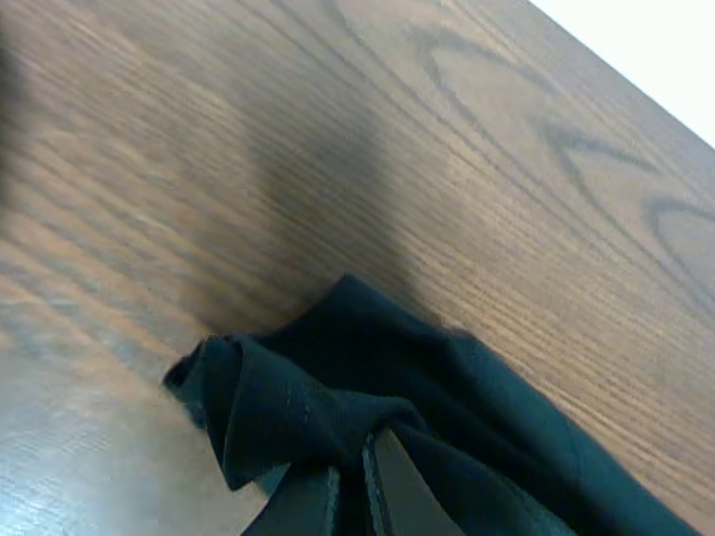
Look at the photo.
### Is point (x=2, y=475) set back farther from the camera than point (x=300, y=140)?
No.

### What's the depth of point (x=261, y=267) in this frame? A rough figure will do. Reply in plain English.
The depth is 223 mm.

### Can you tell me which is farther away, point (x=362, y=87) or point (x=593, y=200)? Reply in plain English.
Point (x=593, y=200) lies farther out.

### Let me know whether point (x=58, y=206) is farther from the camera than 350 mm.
No.

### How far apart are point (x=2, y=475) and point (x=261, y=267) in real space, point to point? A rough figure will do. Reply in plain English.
I get 123 mm.

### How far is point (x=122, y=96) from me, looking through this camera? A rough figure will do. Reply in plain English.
It's 216 mm away.

